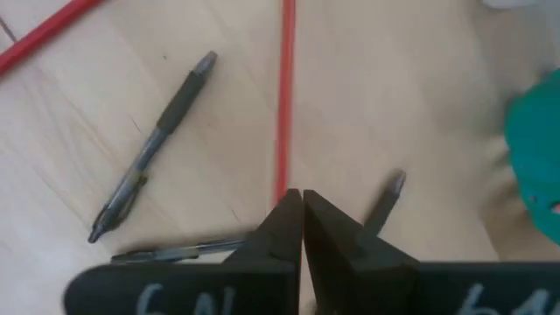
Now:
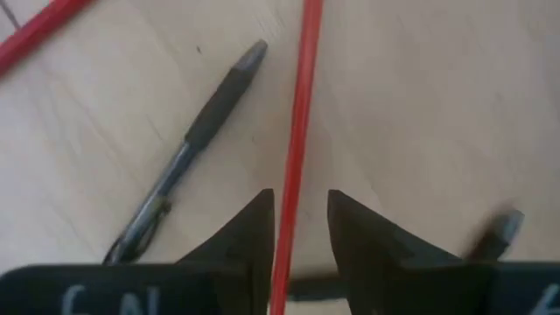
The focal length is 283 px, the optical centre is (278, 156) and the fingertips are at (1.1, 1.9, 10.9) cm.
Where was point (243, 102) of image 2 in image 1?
[201, 97]
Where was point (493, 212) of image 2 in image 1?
[388, 173]
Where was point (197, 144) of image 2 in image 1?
[166, 129]
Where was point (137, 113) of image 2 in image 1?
[117, 106]
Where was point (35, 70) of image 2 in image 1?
[28, 75]
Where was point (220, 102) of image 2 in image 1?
[183, 98]
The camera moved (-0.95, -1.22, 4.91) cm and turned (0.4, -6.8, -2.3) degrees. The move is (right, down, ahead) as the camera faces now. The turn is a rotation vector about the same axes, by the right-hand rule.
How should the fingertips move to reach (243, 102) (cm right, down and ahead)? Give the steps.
In image 1: (201, 97)
Lens distortion: small
Without the rotation = (201, 97) rotated by (-0.4, 6.8, 2.3) degrees = (238, 98)
Shift in x = 238 - 243 = -5 px, too small to triangulate
Depth ≈ 13.4 cm
Right of the camera = (x - centre x) * depth / focal length = (243 - 278) * 13.4 / 283 = -1.7 cm
Down from the camera = (y - centre y) * depth / focal length = (102 - 156) * 13.4 / 283 = -2.6 cm
Offset = (right, down, depth) - fingertips = (-1.7, -2.6, 13.4) - (1.1, 1.9, 10.9) = (-2.8, -4.5, 2.5) cm
Would the fingertips close on that exact spot? no
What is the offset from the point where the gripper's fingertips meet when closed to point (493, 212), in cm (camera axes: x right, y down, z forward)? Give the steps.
In image 1: (388, 173)
Lens distortion: small
Without the rotation = (388, 173) rotated by (-0.4, 6.8, 2.3) degrees = (428, 181)
Shift in x = 428 - 493 = -65 px
Pixels from centre = 428 - 278 = 150 px
Depth = (focal length * move right - pixels from centre * move ahead) / shift = (283 * (-0.95) - 150 * 4.91) / (-65) = (-268.85 - 736.5) / (-65) = -1005.35 / (-65) = 15.5 cm
Right of the camera ≈ 12.0 cm
Down from the camera ≈ 3.1 cm
Offset = (right, down, depth) - fingertips = (12.0, 3.1, 15.5) - (1.1, 1.9, 10.9) = (10.9, 1.2, 4.6) cm
Would the fingertips close on that exact spot? no
